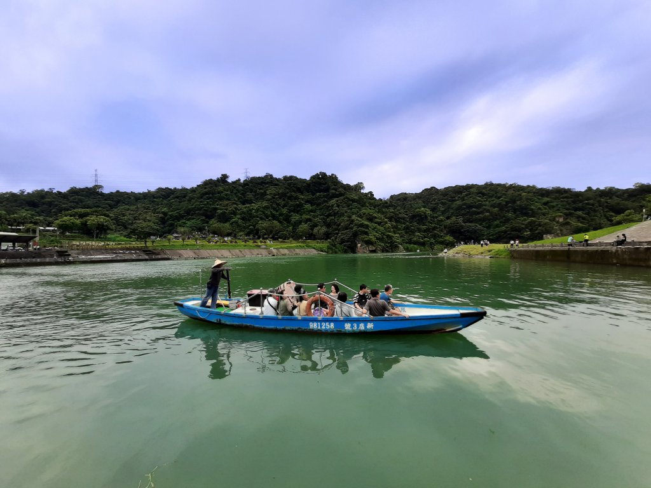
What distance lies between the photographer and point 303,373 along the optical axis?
25.1 ft

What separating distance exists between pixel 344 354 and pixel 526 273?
26.7 meters

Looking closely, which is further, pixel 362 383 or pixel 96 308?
pixel 96 308

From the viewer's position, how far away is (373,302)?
10.3 metres

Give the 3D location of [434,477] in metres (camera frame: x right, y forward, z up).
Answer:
(1.55, 4.20, -3.32)

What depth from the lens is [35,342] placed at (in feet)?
33.9

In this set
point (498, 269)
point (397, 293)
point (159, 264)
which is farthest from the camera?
point (159, 264)

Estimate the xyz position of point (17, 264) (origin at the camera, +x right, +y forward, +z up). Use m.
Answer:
(-45.33, 43.56, -2.95)

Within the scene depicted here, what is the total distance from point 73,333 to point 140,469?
32.2 ft

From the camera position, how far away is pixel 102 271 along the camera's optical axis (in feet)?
122

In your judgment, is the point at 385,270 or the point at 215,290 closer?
the point at 215,290

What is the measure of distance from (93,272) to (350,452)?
4079cm

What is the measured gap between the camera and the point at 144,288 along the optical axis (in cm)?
2267

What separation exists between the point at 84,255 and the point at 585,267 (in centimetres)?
7864

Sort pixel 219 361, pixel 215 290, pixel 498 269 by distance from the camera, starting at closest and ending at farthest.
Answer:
pixel 219 361
pixel 215 290
pixel 498 269

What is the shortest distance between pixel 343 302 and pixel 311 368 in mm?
2873

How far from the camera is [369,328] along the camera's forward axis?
32.6ft

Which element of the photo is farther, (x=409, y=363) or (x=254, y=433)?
(x=409, y=363)

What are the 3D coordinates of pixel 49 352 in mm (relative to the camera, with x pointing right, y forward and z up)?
(-8711, 9336, -3438)

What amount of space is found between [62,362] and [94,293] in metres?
14.8

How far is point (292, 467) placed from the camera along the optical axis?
4422mm

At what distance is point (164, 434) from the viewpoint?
208 inches

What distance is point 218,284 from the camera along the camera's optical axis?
12281 mm
